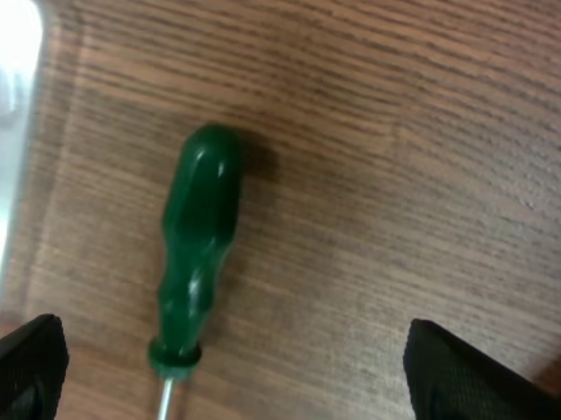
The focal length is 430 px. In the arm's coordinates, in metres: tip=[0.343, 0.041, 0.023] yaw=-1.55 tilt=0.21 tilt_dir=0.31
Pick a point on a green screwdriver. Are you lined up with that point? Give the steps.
Green screwdriver: at (202, 204)
Spot straight below the gripper: (240, 275)
Offset right in the picture ≈ -0.009 m
Offset up in the picture ≈ 0.026 m
Picture right, in the arm's axes = (cos(yaw), sin(yaw)) = (cos(-1.55), sin(-1.55)) = (0.021, -1.000)
Picture up, in the arm's axes = (-sin(yaw), cos(yaw)) = (1.000, 0.021)
Move = offset right × picture right + offset up × picture up = -0.009 × (0.021, -1.000) + 0.026 × (1.000, 0.021) = (0.026, 0.010) m
Goal = tip + move = (0.343, 0.041) + (0.026, 0.010) = (0.369, 0.051) m
Length of the move = √(0.026² + 0.010²) = 0.028 m
Lined up (within 0.02 m)? 0.028 ≥ 0.02, so no
